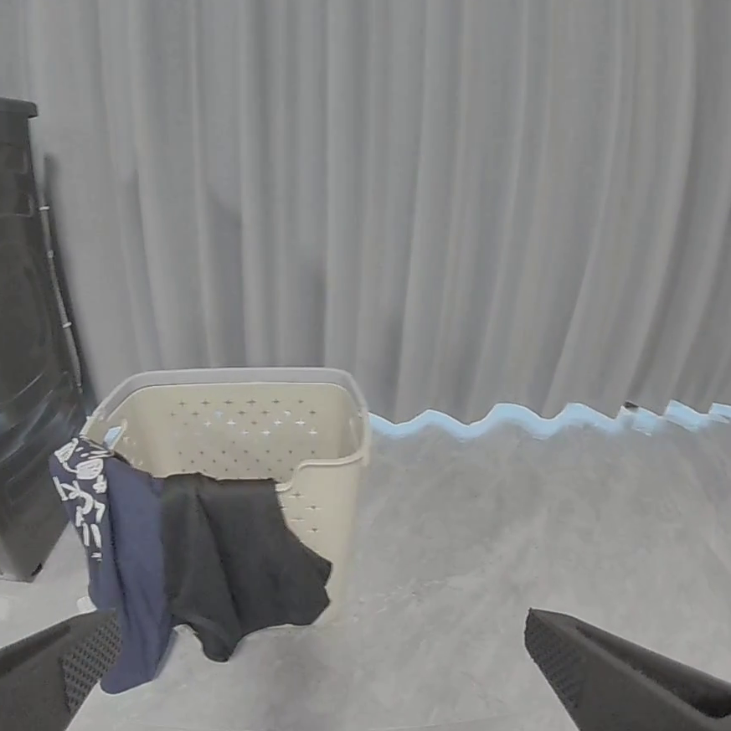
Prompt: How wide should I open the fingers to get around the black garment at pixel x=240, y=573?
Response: 20.2 cm

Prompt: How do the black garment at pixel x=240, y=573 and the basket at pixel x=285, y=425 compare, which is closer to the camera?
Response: the black garment

